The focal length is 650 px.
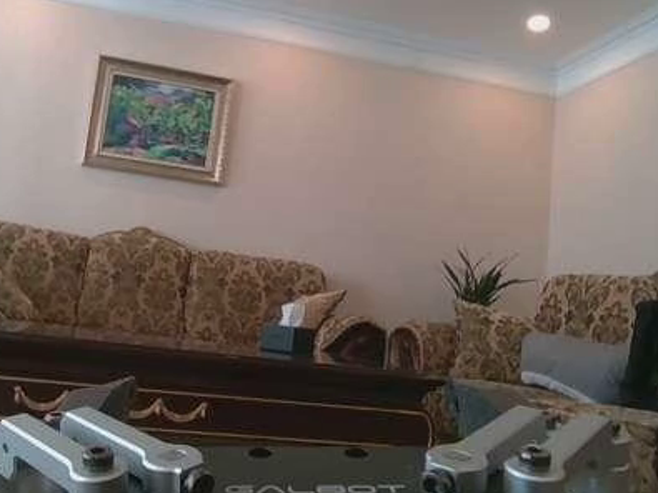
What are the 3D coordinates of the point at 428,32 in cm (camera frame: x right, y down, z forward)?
(60.8, -132.2, 409.3)

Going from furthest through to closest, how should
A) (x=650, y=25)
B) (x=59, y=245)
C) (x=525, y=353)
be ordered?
(x=650, y=25)
(x=59, y=245)
(x=525, y=353)

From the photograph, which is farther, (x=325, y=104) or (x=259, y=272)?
(x=325, y=104)

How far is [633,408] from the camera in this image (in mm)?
2022

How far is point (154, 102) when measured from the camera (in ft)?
11.76

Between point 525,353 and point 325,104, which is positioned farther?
point 325,104

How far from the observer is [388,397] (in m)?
1.68

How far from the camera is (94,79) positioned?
11.490 ft

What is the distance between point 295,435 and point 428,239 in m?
2.59

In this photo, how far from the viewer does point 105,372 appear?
4.800 ft

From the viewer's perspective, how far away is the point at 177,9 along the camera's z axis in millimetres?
3682

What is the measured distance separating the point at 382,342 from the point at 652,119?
6.549 ft

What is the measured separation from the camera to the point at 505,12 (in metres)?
3.79

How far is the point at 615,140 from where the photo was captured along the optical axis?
3.90m

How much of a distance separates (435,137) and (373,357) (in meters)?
1.76

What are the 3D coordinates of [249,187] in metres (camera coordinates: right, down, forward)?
(-0.466, -0.338, 3.728)

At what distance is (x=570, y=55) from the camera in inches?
168.58

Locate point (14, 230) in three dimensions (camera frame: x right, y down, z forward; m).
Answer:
(-1.553, -0.077, 3.066)

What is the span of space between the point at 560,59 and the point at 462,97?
2.307 feet

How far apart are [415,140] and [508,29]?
0.85 m

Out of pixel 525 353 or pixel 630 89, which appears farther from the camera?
pixel 630 89

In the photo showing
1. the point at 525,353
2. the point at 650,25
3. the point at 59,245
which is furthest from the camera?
the point at 650,25

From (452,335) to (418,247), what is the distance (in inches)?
54.48
